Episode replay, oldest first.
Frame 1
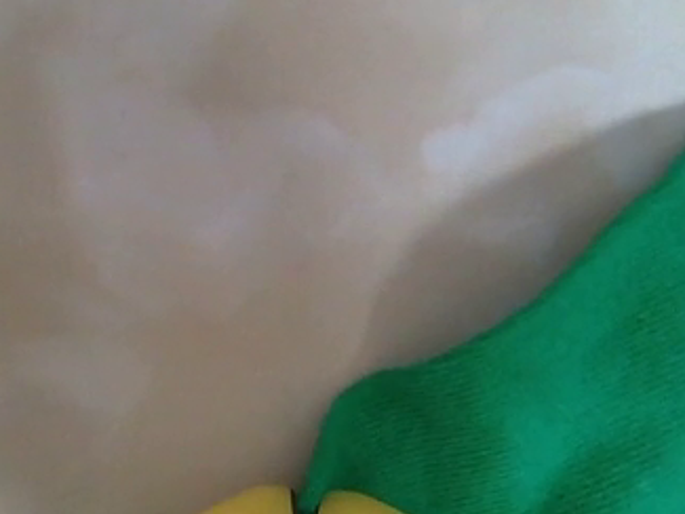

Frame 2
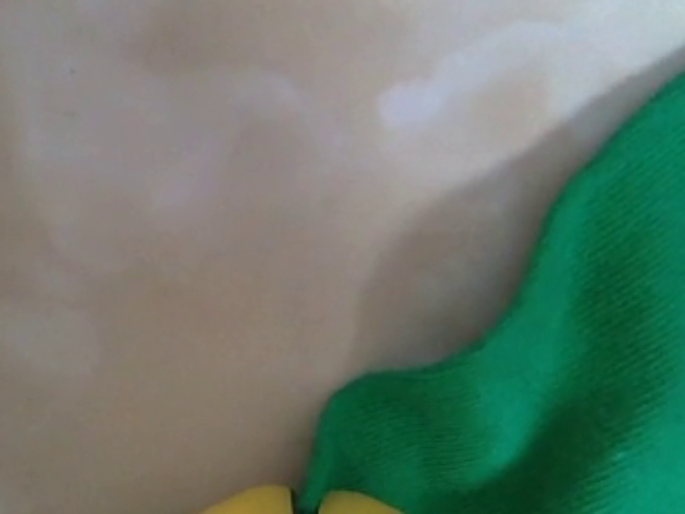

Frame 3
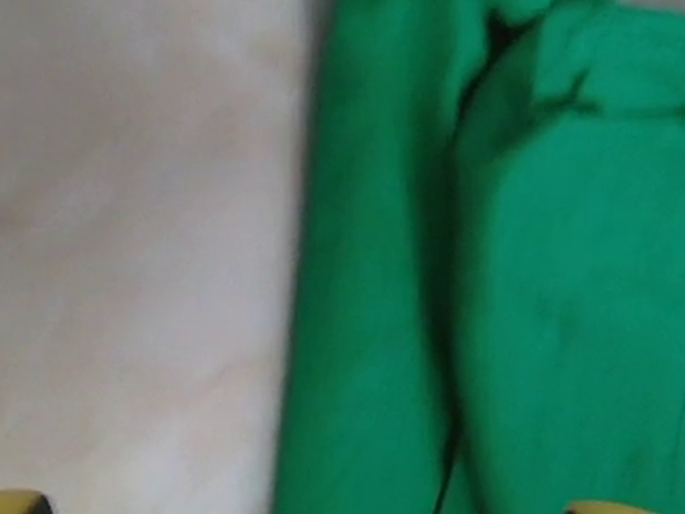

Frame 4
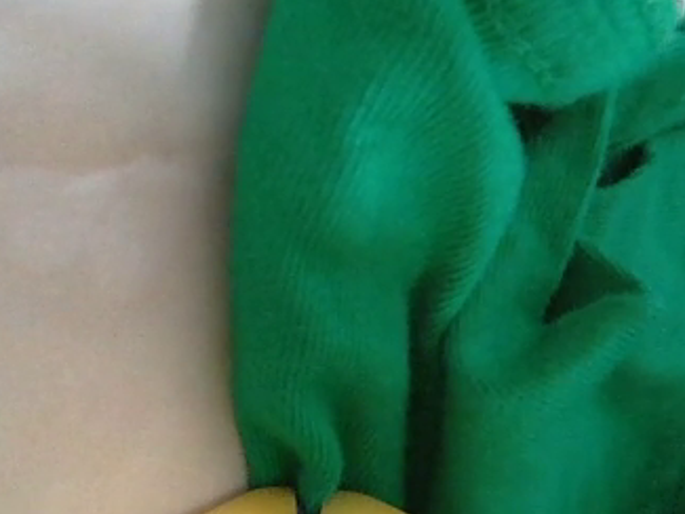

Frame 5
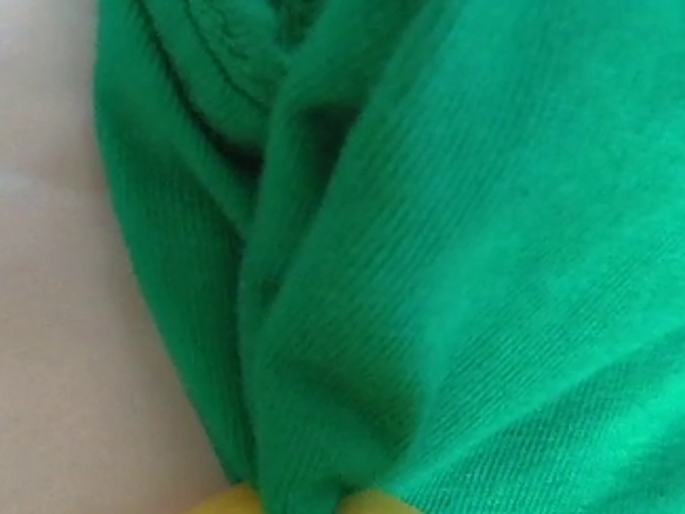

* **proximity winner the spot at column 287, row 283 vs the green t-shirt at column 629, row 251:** spot at column 287, row 283
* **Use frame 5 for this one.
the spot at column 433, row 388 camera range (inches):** 3.5
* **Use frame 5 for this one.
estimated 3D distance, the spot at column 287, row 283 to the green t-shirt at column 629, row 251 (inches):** 2.0
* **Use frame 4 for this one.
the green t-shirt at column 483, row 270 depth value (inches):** 3.5
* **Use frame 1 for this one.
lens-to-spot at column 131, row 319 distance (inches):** 3.5
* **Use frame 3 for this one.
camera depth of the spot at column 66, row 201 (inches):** 4.4
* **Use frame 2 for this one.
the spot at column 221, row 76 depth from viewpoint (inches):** 3.3
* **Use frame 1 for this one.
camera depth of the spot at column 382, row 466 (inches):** 3.7
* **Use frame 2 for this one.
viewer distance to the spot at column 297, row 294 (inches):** 3.6
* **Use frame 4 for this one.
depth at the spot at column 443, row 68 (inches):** 2.8
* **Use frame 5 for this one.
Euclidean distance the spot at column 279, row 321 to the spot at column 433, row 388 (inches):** 0.8
